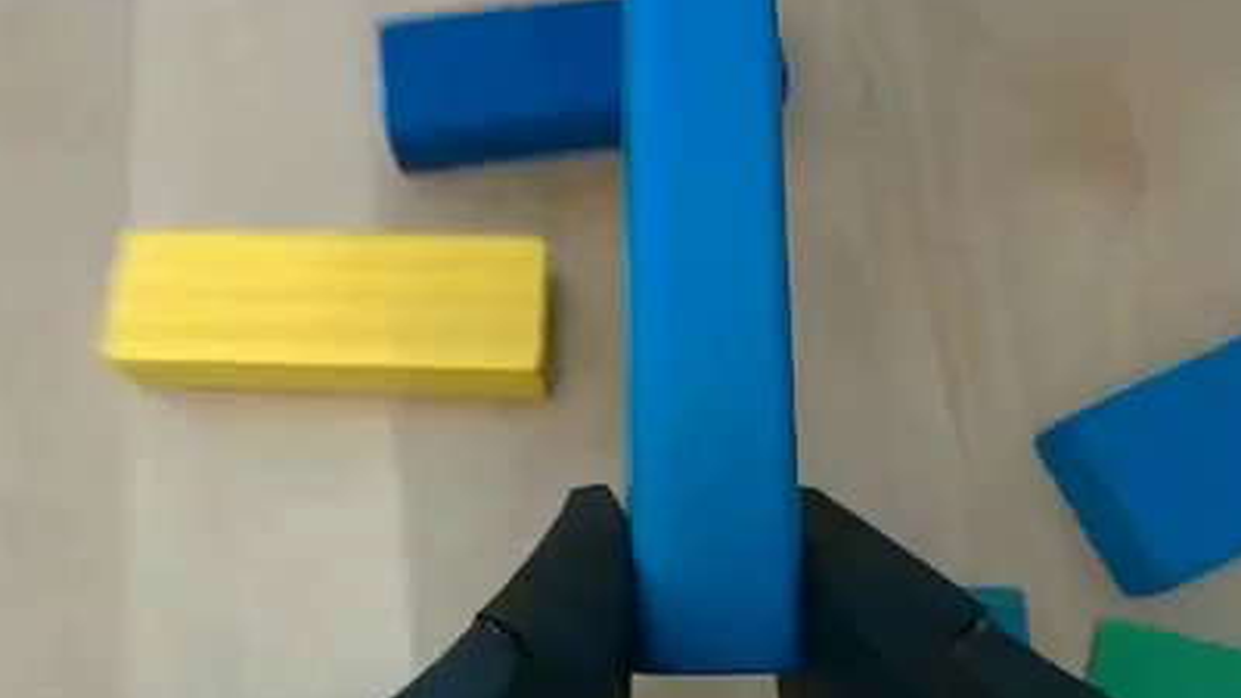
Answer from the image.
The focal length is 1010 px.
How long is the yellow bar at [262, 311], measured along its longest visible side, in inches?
2.8 in.

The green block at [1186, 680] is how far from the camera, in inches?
5.9 in.

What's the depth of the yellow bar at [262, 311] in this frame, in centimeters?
16.5 cm.

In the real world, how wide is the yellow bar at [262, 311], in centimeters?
2.6 cm.

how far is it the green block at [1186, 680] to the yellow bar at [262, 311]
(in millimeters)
154 mm.

